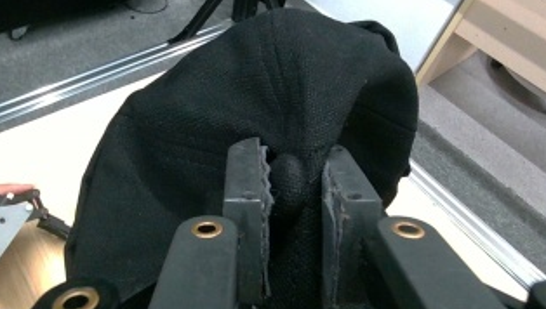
Q: distance between pixel (134, 6) and pixel (49, 254)? Measure in feet. Answer: approximately 5.1 ft
Check whether pixel (98, 129) lies at a greater depth than pixel (207, 11). Answer: no
Estimate the distance from the camera to pixel (49, 254). Measure in feet. Answer: approximately 1.4 ft
Between pixel (207, 11) and pixel (468, 52), how far is it? Measure in feet. Answer: approximately 4.0 ft
Can you tell me which is farther away, pixel (468, 52) or pixel (416, 49)? Answer: pixel (468, 52)
